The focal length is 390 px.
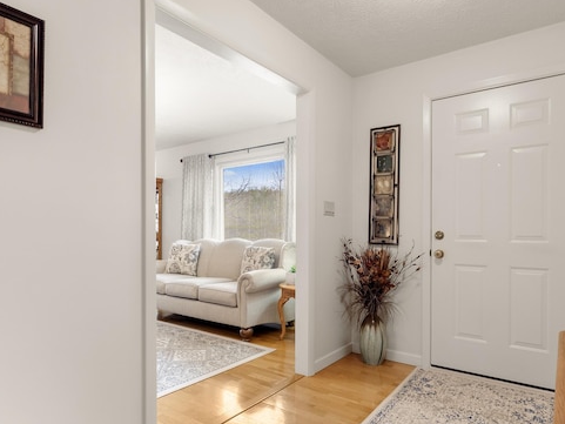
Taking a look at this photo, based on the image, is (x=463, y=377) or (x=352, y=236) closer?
(x=463, y=377)

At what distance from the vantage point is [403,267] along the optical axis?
10.0 ft

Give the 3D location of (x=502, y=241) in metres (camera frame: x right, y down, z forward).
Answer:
(1.55, 0.21, 2.63)

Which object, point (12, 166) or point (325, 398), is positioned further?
point (325, 398)

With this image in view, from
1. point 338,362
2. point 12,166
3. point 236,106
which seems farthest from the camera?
point 236,106

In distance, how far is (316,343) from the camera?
2.92m

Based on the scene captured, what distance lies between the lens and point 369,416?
220 centimetres

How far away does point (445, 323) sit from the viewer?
9.39ft

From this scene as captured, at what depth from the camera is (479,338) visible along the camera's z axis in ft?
8.88

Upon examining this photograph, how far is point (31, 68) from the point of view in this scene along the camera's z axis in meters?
1.40

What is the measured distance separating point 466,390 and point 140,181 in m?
2.39

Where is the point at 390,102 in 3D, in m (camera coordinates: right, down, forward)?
(0.90, -0.91, 3.17)

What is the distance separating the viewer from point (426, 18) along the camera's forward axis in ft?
7.93

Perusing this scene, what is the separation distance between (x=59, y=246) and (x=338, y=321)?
2285mm

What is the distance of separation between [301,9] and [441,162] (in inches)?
58.6

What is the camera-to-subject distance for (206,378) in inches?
112

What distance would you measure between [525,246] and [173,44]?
114 inches

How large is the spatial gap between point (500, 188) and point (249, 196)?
3.46 meters

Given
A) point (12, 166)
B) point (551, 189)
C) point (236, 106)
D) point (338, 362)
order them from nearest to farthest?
point (12, 166) → point (551, 189) → point (338, 362) → point (236, 106)

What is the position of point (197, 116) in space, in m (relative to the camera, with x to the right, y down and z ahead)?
(-1.02, -1.16, 4.79)

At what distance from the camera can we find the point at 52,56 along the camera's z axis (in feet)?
4.85

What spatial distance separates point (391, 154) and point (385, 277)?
3.29 feet

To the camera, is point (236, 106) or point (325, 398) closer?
point (325, 398)
